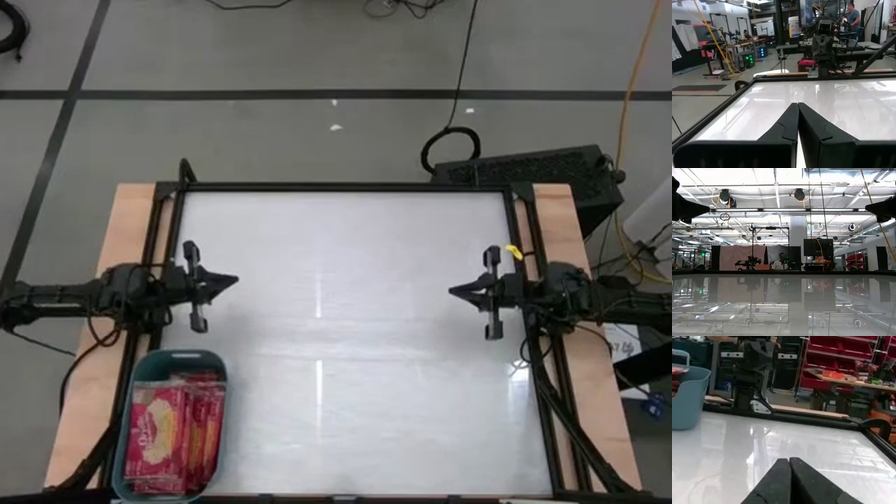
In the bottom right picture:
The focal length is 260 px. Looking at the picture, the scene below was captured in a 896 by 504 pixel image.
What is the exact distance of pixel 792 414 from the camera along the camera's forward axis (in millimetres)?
795

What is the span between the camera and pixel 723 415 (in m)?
0.693

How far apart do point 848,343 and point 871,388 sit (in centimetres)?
130.0

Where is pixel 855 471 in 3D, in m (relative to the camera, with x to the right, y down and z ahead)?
(0.140, 0.101, 0.535)

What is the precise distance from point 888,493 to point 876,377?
3.043 metres

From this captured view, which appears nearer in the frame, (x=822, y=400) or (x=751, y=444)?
(x=751, y=444)

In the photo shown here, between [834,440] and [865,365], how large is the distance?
113.06 inches

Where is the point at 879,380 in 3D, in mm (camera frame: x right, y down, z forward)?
(1129, -471, 3258)

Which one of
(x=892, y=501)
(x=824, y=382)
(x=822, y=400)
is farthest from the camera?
(x=824, y=382)

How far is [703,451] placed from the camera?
19.33 inches

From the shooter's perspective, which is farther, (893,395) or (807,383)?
(807,383)

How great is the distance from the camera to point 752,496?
0.233 feet

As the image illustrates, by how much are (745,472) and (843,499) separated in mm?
396

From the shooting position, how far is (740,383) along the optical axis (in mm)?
718

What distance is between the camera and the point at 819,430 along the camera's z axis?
28.56 inches

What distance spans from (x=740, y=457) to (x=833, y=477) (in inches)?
7.02

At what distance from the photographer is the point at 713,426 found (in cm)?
61.6

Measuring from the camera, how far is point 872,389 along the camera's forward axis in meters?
3.202

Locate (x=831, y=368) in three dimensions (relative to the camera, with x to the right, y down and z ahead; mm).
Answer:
(673, -734, 3894)

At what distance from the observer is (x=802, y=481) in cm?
8.3

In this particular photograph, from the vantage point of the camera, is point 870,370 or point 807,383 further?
point 807,383

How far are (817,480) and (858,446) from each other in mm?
606

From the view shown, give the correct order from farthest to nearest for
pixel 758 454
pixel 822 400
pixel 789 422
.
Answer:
pixel 822 400 → pixel 789 422 → pixel 758 454
